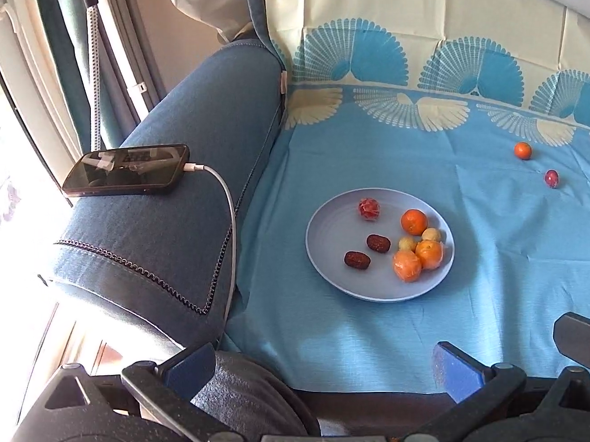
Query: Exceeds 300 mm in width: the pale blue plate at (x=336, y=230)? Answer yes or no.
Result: no
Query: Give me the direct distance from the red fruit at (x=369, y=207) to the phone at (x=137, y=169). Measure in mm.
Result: 311 mm
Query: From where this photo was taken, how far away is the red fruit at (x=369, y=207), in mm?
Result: 468 mm
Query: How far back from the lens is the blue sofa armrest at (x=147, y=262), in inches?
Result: 11.2 in
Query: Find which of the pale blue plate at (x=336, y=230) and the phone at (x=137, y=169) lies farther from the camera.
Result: the pale blue plate
